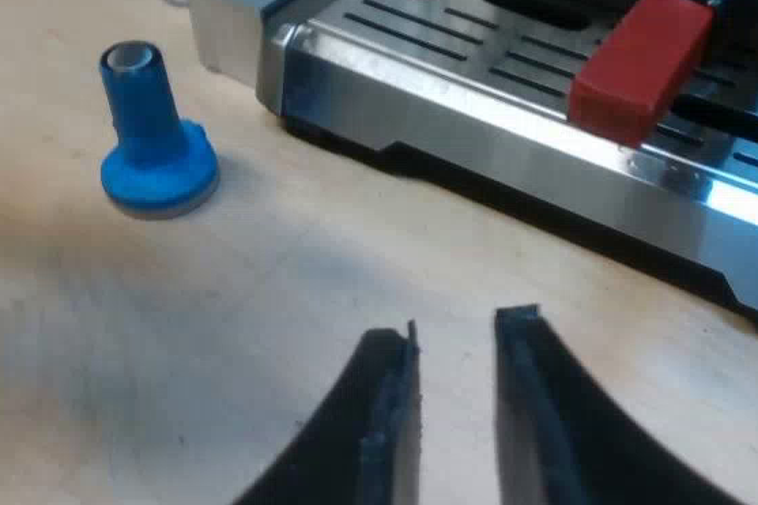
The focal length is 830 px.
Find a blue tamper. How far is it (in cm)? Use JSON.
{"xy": [161, 173], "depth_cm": 36.9}
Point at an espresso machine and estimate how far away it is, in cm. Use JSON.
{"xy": [430, 11], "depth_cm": 40.2}
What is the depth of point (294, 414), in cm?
30.3
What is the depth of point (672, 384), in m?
0.317
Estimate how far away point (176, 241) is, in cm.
36.5
